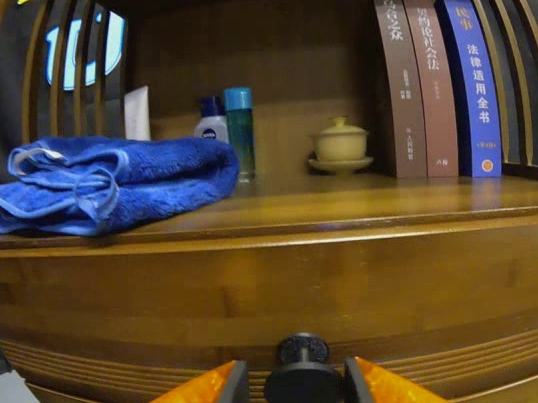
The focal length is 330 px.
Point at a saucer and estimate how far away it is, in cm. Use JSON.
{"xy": [343, 167], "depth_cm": 40.8}
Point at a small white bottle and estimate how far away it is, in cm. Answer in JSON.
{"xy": [210, 127], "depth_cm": 44.1}
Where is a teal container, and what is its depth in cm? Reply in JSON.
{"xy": [236, 97], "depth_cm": 40.3}
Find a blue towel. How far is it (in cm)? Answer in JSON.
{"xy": [103, 185], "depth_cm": 17.1}
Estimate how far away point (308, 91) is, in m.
0.474
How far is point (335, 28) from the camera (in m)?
0.439
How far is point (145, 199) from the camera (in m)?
0.183
